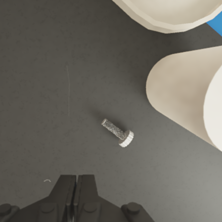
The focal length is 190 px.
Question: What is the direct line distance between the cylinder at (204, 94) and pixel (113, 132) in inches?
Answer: About 3.3 inches.

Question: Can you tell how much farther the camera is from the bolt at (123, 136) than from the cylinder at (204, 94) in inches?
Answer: About 3.0 inches.

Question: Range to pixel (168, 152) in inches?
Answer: About 6.7 inches.

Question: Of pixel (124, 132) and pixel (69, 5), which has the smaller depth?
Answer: Pixel (69, 5).

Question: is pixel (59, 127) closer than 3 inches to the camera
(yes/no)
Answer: No.

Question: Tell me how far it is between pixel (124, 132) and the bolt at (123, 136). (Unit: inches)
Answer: About 0.4 inches.

